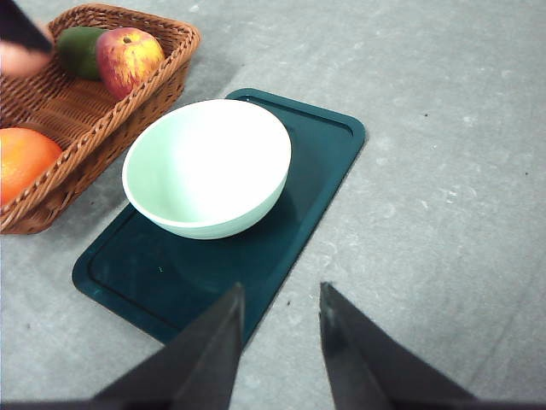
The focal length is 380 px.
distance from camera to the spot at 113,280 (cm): 32
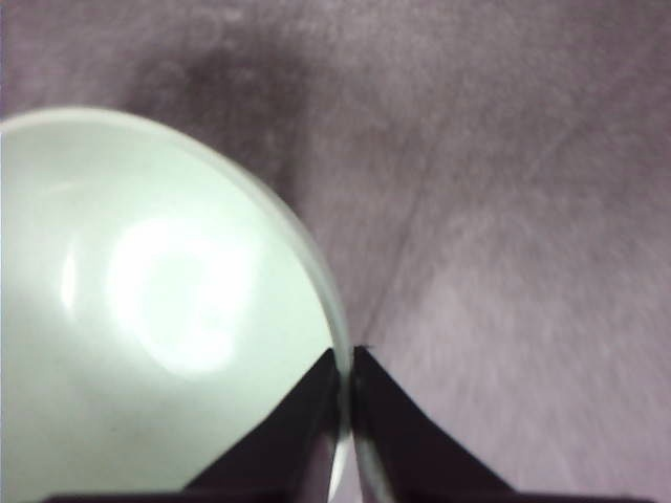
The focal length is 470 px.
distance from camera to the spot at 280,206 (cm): 15
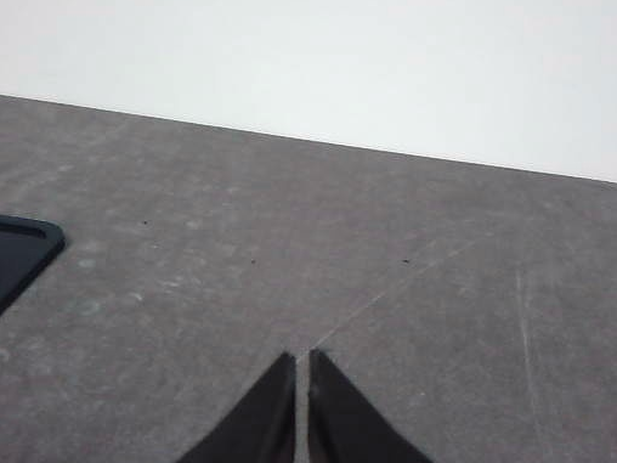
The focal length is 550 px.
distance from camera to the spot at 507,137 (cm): 71
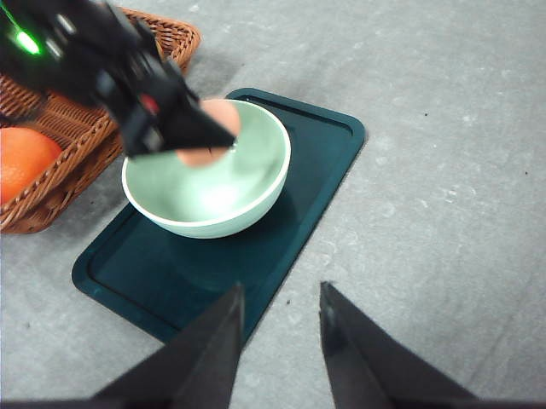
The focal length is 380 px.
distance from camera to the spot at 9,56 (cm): 23
